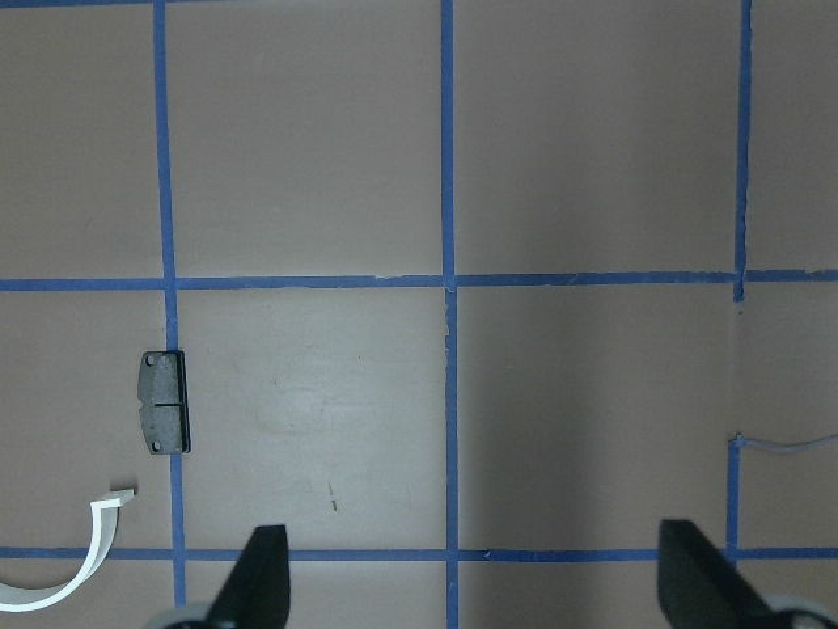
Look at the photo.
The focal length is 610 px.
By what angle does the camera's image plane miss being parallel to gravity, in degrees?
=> 86
